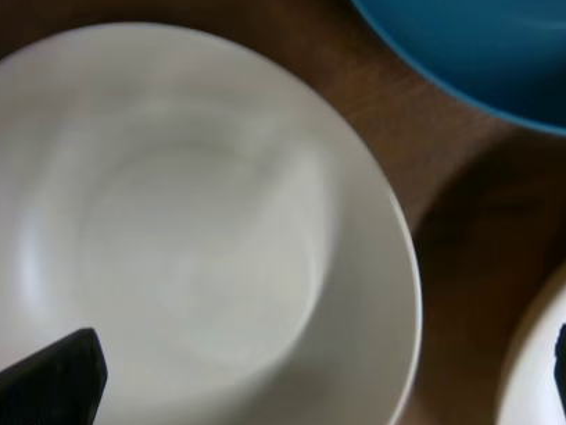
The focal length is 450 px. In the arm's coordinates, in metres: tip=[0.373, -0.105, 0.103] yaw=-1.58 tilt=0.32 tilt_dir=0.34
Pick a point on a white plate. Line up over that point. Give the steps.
White plate: at (151, 203)
Spot straight below the gripper: (348, 236)
Offset right in the picture ≈ -0.093 m
Offset up in the picture ≈ 0.012 m
Picture right, in the arm's axes = (cos(yaw), sin(yaw)) = (cos(-1.58), sin(-1.58)) = (-0.009, -1.000)
Picture up, in the arm's axes = (-sin(yaw), cos(yaw)) = (1.000, -0.009)
Move = offset right * picture right + offset up * picture up = -0.093 * (-0.009, -1.000) + 0.012 * (1.000, -0.009) = (0.013, 0.093) m
Goal = tip + move = (0.373, -0.105) + (0.013, 0.093) = (0.386, -0.012) m
Distance to move = sqrt(0.013^2 + 0.093^2) = 0.094 m
Lined up to begin with (within 0.02 m)? 0.094 >= 0.02, so no
